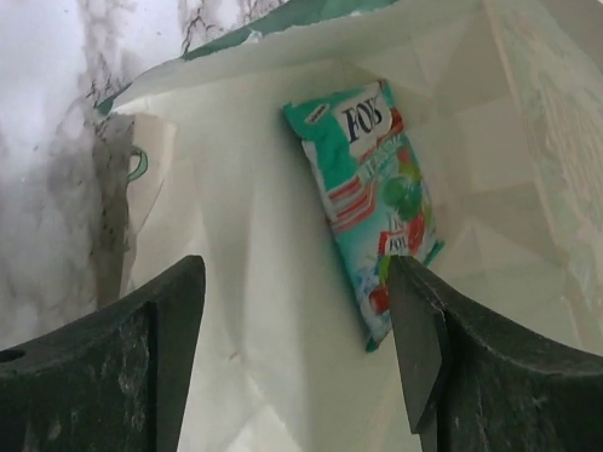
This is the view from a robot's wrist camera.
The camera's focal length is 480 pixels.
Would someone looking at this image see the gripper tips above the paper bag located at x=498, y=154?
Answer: No
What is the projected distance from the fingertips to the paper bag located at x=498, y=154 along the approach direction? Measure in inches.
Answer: 6.2 inches
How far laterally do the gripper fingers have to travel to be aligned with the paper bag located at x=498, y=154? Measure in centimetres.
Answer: Right by 13.6 centimetres
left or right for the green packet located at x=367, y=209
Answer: Right
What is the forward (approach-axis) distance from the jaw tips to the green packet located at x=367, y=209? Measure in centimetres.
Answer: 9.1 centimetres
